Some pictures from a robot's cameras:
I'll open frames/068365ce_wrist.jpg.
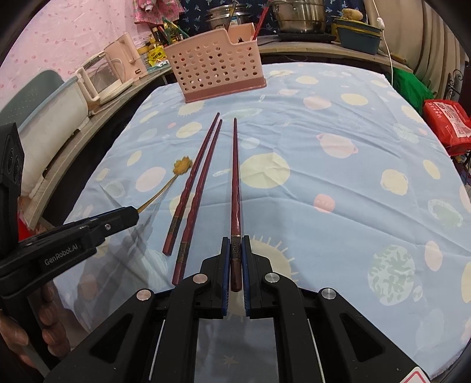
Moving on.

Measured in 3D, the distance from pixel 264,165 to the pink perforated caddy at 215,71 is 253 millimeters.
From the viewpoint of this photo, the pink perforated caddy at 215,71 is 297 millimeters away.
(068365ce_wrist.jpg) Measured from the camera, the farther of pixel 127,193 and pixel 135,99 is pixel 135,99.
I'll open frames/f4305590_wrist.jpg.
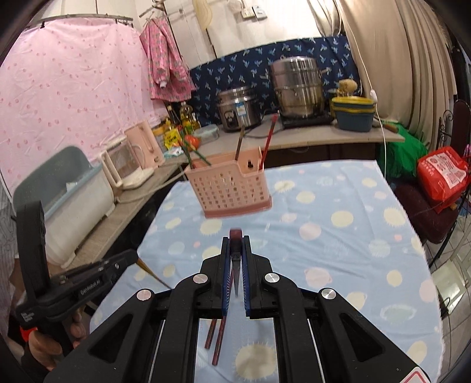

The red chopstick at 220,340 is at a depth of 219 millimeters.
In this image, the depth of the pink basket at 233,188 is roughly 431 millimeters.
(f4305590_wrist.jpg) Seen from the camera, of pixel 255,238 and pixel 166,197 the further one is pixel 166,197.
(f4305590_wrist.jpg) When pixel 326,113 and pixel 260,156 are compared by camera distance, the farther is pixel 326,113.
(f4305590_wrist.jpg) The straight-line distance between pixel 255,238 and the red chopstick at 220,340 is 223 millimeters.
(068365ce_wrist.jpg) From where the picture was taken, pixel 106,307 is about 131 millimeters away.
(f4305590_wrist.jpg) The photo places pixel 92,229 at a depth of 487 millimeters.
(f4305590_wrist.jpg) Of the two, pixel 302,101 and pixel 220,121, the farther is pixel 220,121.
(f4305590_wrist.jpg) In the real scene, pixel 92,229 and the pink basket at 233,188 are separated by 522 millimeters, point to point.
